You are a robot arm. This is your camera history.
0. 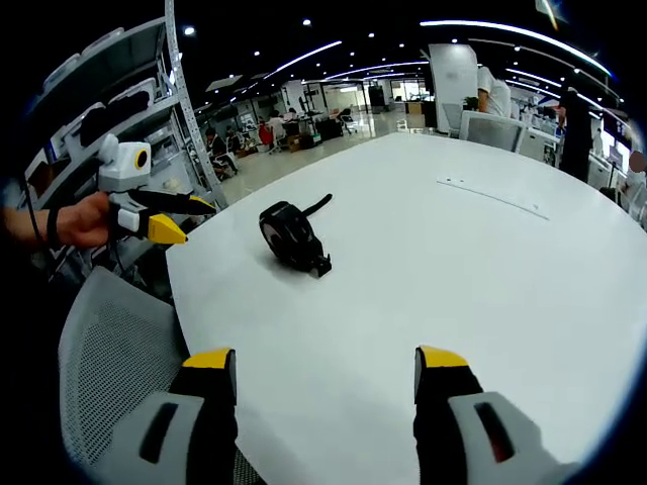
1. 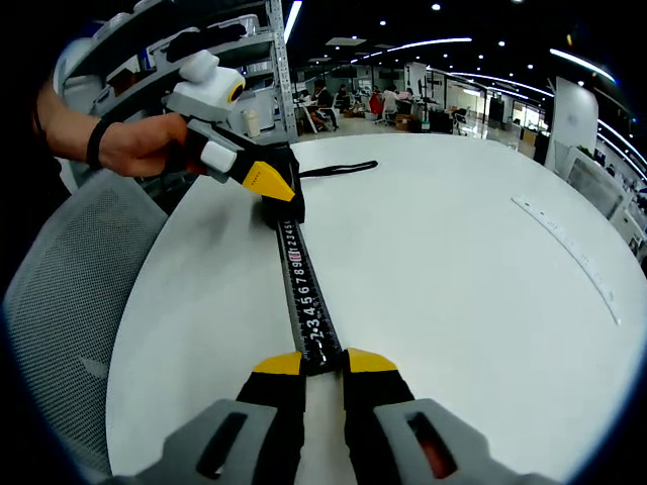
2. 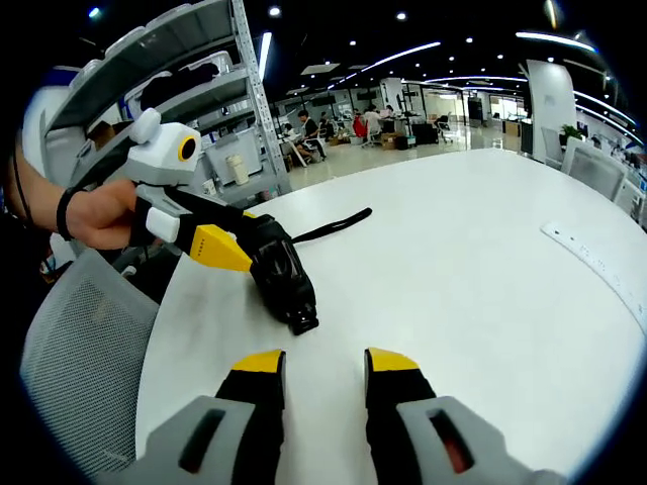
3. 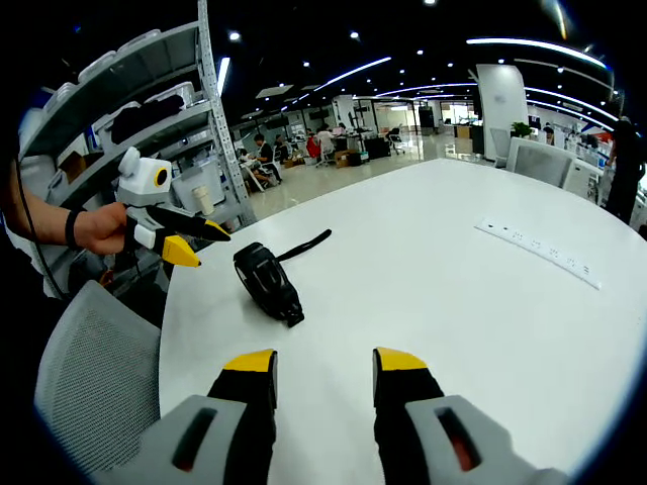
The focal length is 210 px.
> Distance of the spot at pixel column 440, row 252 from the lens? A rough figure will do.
310 mm
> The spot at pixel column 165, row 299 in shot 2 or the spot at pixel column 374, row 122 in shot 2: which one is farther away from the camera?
the spot at pixel column 374, row 122 in shot 2
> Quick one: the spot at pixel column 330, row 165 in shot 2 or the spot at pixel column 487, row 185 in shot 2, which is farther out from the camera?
the spot at pixel column 330, row 165 in shot 2
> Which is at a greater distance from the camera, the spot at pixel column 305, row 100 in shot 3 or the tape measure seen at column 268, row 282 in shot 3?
the spot at pixel column 305, row 100 in shot 3
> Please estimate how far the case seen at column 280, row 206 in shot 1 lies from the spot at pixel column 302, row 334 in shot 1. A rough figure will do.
152 mm
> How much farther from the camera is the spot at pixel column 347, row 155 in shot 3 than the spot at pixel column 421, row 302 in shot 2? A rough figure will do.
4345 mm
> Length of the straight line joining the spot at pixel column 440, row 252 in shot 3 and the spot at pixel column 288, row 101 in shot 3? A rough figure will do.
6815 mm
